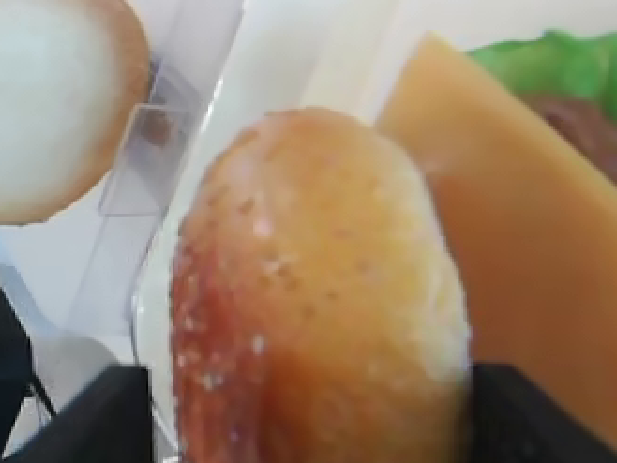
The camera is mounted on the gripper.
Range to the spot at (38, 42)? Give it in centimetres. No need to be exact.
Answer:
The depth is 28 centimetres.
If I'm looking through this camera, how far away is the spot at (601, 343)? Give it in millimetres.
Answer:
Approximately 136 millimetres.
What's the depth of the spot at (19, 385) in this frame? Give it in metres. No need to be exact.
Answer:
The spot at (19, 385) sits about 0.43 metres away.
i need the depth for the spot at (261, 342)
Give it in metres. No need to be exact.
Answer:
Looks like 0.11 metres.
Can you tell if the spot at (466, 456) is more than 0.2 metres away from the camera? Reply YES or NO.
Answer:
NO.
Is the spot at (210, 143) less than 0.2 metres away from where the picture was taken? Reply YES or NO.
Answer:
NO.
